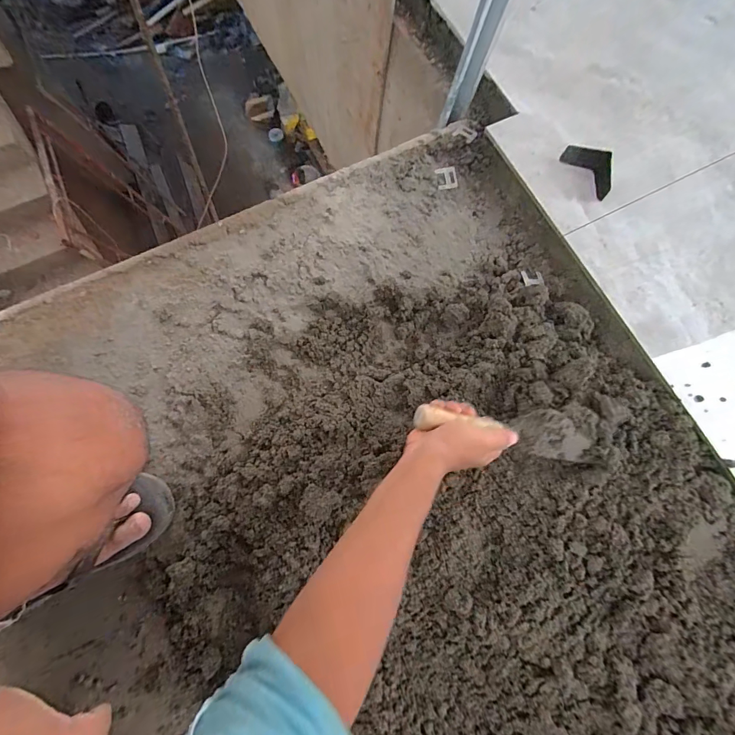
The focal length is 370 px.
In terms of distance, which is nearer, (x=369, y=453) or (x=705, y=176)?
(x=369, y=453)

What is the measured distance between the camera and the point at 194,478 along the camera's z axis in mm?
542

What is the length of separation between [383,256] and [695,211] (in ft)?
1.713

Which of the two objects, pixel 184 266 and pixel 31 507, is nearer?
pixel 31 507

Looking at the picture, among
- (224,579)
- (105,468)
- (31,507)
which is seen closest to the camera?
(31,507)

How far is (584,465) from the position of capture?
1.684 feet

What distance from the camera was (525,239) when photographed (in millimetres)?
650

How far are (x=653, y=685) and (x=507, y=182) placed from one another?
2.495ft

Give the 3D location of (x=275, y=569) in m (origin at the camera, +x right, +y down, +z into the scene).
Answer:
(-0.118, 0.259, 0.476)

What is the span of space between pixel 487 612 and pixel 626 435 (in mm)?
317

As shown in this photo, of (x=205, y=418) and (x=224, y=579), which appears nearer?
(x=224, y=579)

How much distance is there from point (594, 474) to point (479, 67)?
66.1 centimetres

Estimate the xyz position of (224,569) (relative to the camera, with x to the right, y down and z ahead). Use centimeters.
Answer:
(-19.4, 27.5, 50.3)

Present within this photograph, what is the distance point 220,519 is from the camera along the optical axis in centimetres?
48.4

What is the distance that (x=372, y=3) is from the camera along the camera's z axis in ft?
2.639

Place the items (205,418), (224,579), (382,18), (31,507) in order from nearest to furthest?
(31,507) → (224,579) → (205,418) → (382,18)

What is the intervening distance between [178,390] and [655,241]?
798 millimetres

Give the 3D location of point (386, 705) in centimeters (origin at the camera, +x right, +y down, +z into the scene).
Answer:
(2.2, 40.6, 44.5)

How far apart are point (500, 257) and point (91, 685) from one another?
2.833ft

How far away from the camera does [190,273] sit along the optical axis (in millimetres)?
630

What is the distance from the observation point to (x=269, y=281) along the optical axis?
621 millimetres

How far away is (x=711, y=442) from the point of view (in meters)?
0.533

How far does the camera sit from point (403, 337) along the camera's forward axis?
0.602m
